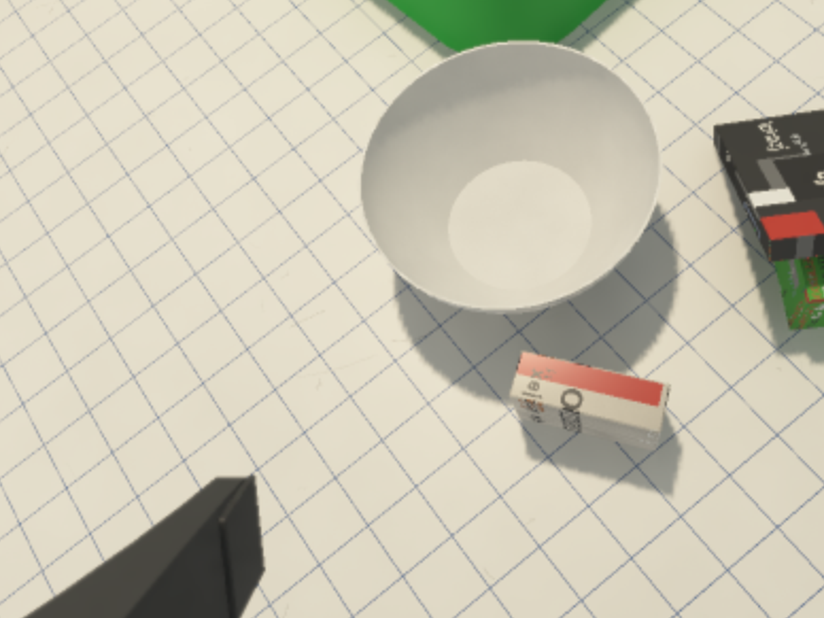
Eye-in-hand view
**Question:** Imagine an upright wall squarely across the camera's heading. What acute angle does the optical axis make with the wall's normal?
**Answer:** roughly 65°

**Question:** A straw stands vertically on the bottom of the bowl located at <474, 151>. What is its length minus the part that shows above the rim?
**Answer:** roughly 6 cm

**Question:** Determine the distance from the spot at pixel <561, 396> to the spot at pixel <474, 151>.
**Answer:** roughly 16 cm

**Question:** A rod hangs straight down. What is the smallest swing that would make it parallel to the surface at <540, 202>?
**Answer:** roughly 90°

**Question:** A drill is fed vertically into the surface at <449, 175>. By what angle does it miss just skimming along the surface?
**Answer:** roughly 38°

